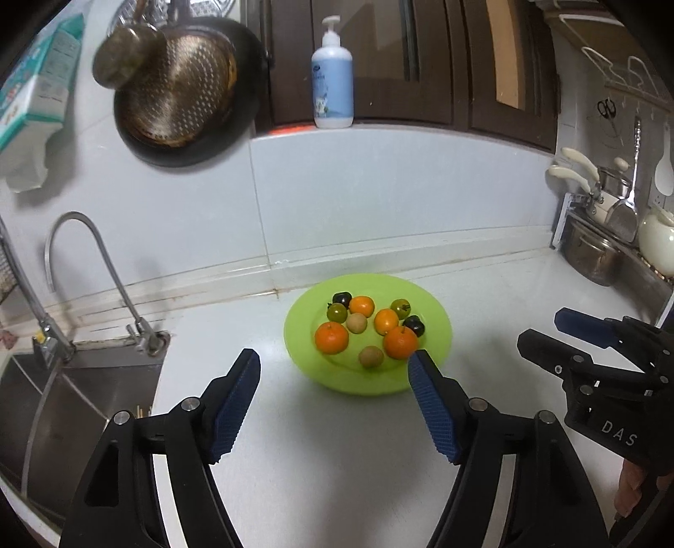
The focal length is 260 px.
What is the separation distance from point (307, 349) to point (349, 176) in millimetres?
249

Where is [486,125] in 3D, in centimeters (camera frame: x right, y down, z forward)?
(31.8, -33.4, 39.3)

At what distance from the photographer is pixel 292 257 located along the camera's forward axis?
41.3 centimetres

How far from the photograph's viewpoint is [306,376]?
0.289m

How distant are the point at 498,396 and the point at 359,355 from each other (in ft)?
0.576

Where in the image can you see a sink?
(55, 404)

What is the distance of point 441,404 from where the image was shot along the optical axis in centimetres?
7.6

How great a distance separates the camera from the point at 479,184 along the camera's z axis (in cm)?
40.0

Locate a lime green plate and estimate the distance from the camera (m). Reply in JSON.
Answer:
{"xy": [434, 337], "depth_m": 0.305}

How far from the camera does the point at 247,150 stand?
30.3 cm

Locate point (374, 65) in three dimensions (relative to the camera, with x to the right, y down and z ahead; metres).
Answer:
(0.070, -0.376, 0.319)

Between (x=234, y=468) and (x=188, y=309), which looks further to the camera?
(x=188, y=309)

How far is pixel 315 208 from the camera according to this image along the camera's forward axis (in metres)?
0.375

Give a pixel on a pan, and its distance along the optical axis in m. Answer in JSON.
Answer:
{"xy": [185, 92], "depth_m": 0.202}

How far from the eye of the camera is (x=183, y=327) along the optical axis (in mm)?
362

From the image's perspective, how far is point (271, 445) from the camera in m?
0.218

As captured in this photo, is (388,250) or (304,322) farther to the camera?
(388,250)

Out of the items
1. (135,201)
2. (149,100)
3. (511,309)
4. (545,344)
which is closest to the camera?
(545,344)

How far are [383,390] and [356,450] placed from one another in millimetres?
68

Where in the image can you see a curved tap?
(107, 257)

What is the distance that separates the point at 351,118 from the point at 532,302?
429 mm

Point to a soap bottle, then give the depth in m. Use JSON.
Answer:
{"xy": [332, 76], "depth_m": 0.267}
